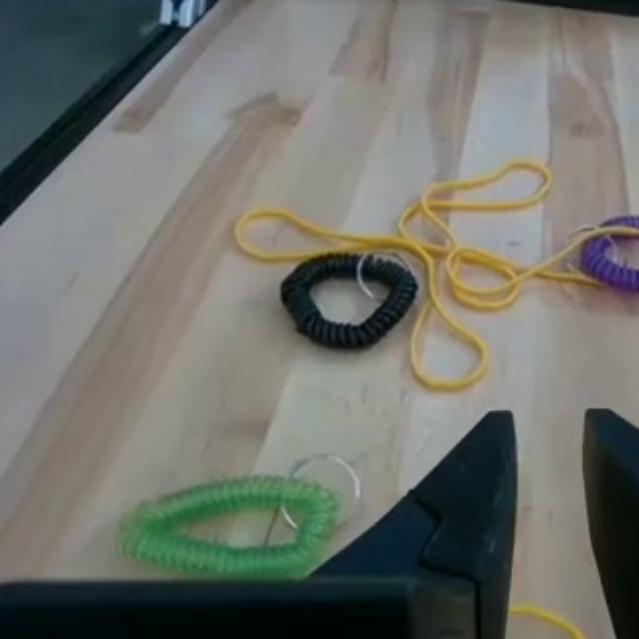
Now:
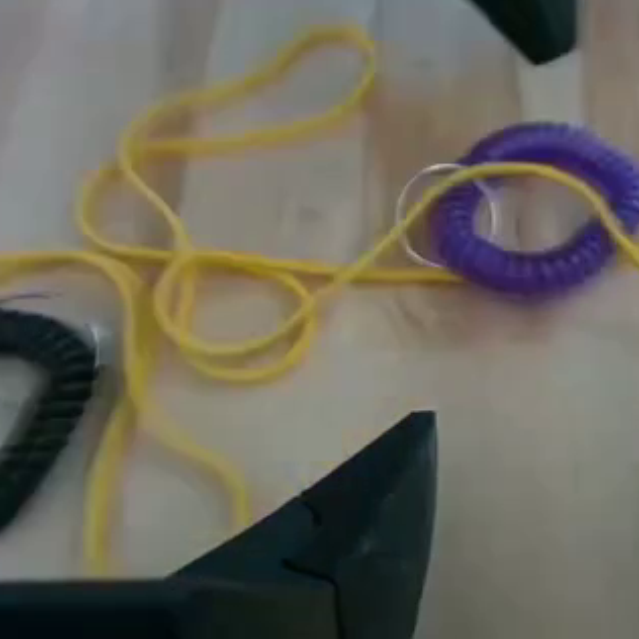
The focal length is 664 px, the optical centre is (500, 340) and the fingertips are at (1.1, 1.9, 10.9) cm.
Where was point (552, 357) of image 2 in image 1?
out of view
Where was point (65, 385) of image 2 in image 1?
[403, 293]
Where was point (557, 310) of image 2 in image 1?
out of view
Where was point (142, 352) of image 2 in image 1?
[436, 287]
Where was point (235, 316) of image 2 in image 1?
[478, 279]
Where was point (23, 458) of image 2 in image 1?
[384, 318]
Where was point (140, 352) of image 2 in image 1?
[435, 287]
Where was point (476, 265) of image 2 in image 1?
[604, 274]
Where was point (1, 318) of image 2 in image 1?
[373, 260]
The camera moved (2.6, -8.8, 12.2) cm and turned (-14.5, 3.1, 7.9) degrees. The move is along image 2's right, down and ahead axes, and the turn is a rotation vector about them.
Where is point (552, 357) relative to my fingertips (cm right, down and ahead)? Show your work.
In image 1: out of view, so can't triangulate
Depth by eye ≈ 14.4 cm
Right of the camera = (x − centre x) × depth ÷ focal length = (552 − 500) × 14.4 ÷ 664 = 1.1 cm
Down from the camera = (y − centre y) × depth ÷ focal length = (357 − 340) × 14.4 ÷ 664 = 0.4 cm
Offset = (right, down, depth) − fingertips = (1.1, 0.4, 14.4) − (1.1, 1.9, 10.9) = (0.0, -1.5, 3.5) cm
Is that point where the fingertips would close? no
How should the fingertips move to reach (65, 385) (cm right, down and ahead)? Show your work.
In image 1: (403, 293)
Lens distortion: small
With the camera's turn undone = (403, 293) rotated by (14.5, -3.1, -7.9) degrees = (342, 134)
Parallax in x = 342 − 65 = 277 px
Pixels from centre = 342 − 500 = -158 px
Depth = (focal length × move right − pixels from centre × move ahead) ÷ parallax = (664 × 2.6 − (-158) × 12.2) ÷ 277 = (1726.4 − (-1927.6)) ÷ 277 = 3654 ÷ 277 = 13.2 cm
Right of the camera ≈ -8.8 cm
Down from the camera ≈ 0.9 cm
Offset = (right, down, depth) − fingertips = (-8.8, 0.9, 13.2) − (1.1, 1.9, 10.9) = (-9.9, -1.0, 2.3) cm
Is that point where the fingertips would close? no
